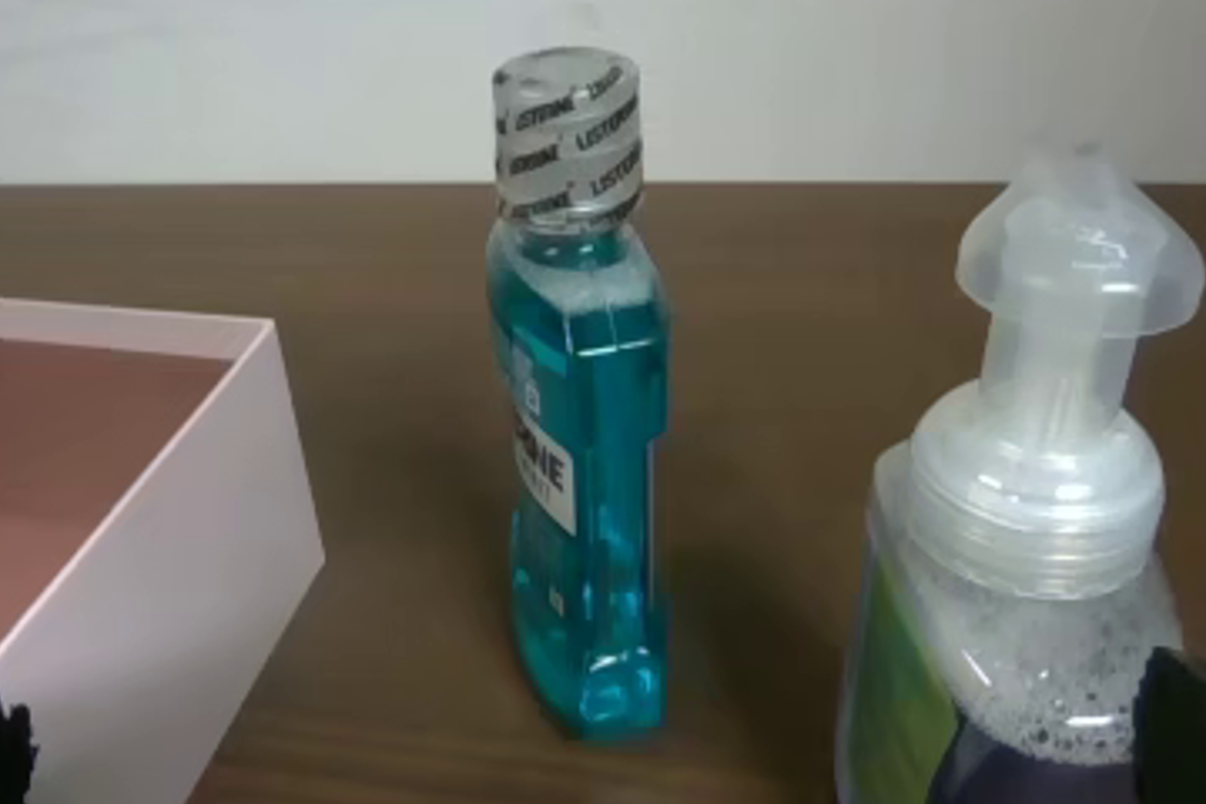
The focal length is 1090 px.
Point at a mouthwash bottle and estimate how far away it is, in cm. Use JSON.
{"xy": [574, 276], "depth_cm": 23.1}
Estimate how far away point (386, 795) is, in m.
0.283
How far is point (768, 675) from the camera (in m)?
0.310
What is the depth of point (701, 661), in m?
0.315
